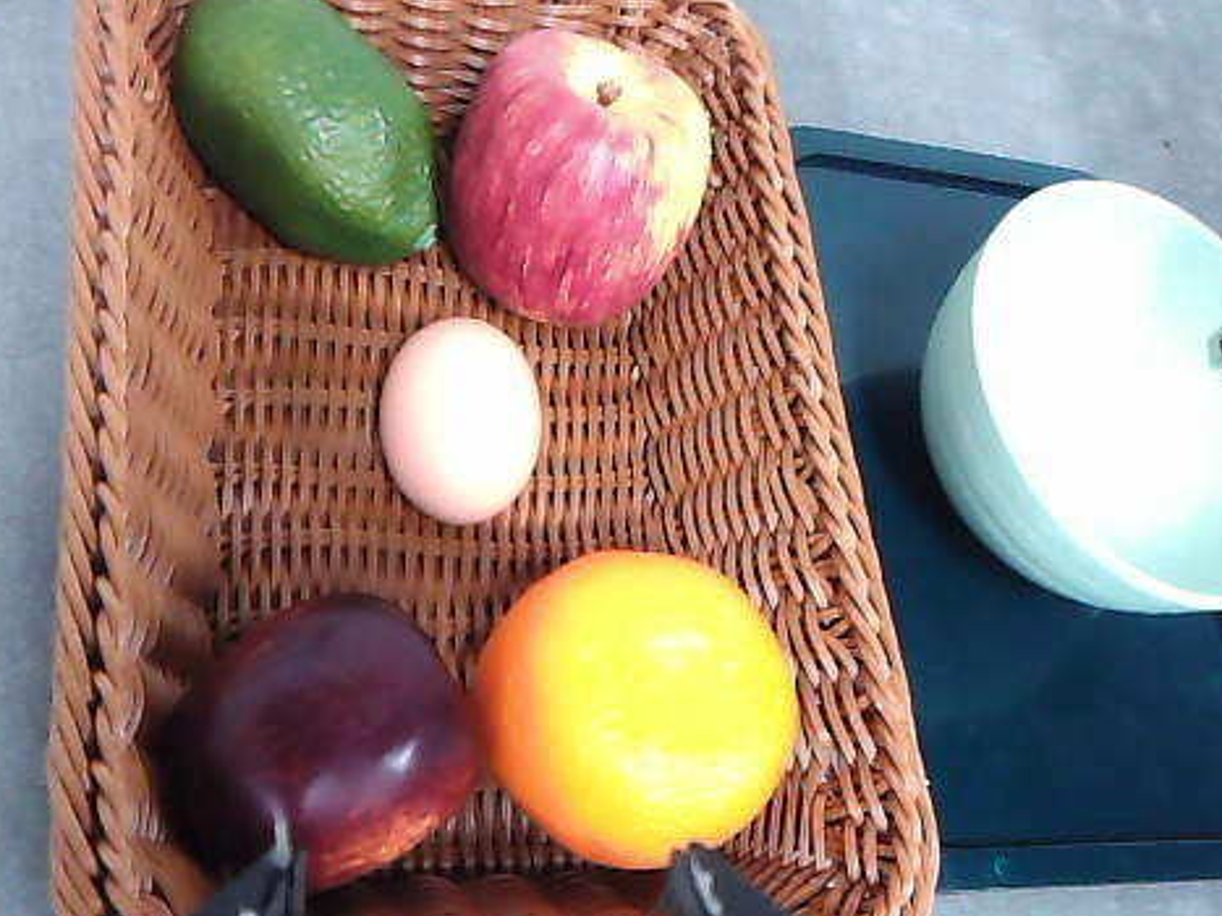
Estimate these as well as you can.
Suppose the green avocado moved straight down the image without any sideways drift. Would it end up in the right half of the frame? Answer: no
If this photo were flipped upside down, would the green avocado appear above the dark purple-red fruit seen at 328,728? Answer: no
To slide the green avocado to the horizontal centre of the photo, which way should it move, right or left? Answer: right
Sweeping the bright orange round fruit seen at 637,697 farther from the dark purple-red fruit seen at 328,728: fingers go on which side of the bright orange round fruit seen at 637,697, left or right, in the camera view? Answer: left
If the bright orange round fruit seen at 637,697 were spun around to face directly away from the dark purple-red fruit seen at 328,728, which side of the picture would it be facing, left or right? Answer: right
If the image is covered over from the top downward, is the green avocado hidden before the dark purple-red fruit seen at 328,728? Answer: yes
